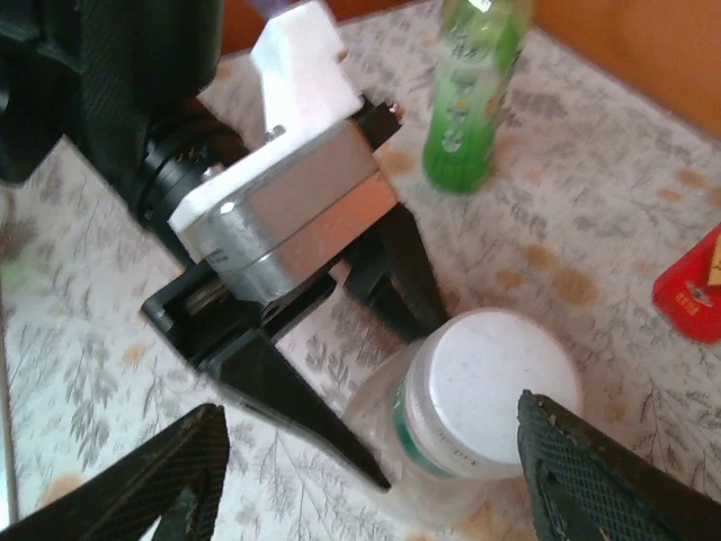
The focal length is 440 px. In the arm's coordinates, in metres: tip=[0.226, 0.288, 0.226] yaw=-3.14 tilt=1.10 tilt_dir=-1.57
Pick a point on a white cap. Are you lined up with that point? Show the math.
White cap: pixel (471, 371)
Where the gripper would land if lowered vertically: (372, 485)
Gap right in the picture ≈ 0.023 m
Gap up in the picture ≈ 0.011 m
Picture right, in the arm's axes = (cos(yaw), sin(yaw)) = (cos(-3.14), sin(-3.14)) = (-1.000, -0.002)
Picture up, in the arm's axes = (-sin(yaw), cos(yaw)) = (0.002, -1.000)
Move = gap right * picture right + gap up * picture up = 0.023 * (-1.000, -0.002) + 0.011 * (0.002, -1.000) = (-0.023, -0.011) m
Target = tip + move = (0.226, 0.288) + (-0.023, -0.011) = (0.203, 0.277) m
Length of the move = sqrt((-0.023)^2 + (-0.011)^2) = 0.025 m
Lined up (within 0.02 m)? 0.025 >= 0.02, so no
